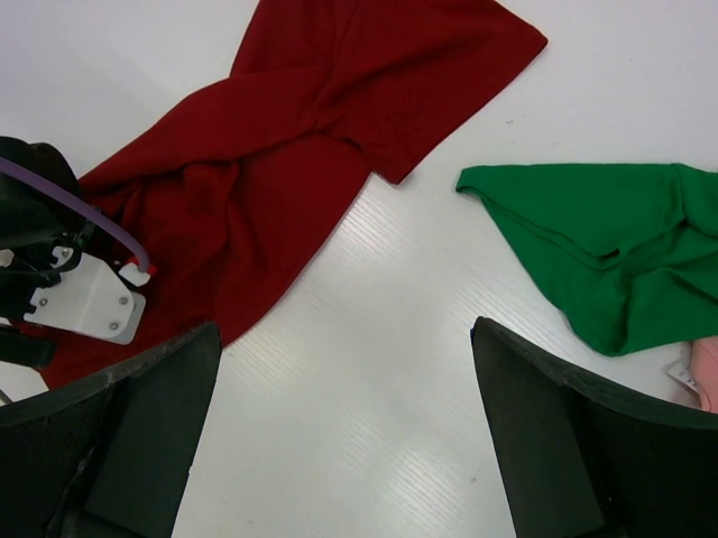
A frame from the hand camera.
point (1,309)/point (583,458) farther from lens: Point (1,309)
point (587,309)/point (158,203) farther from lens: Point (158,203)
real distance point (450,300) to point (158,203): 285 mm
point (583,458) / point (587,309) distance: 320 mm
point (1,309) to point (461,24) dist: 431 mm
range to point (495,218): 383 mm
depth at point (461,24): 389 mm
